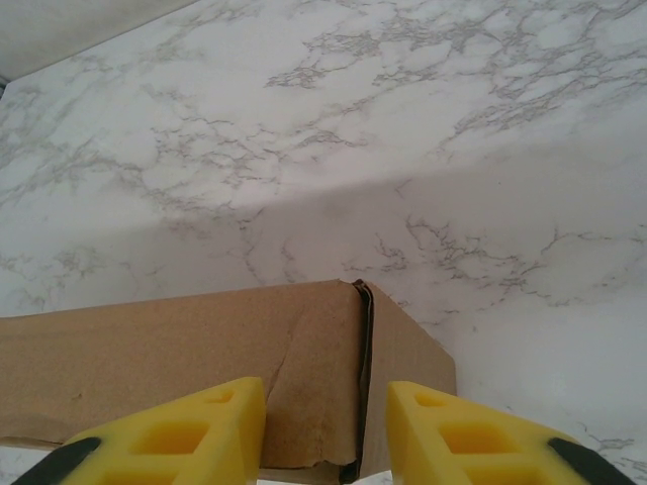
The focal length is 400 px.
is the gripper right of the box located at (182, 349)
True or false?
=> True
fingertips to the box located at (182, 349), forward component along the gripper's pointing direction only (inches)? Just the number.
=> 1.2
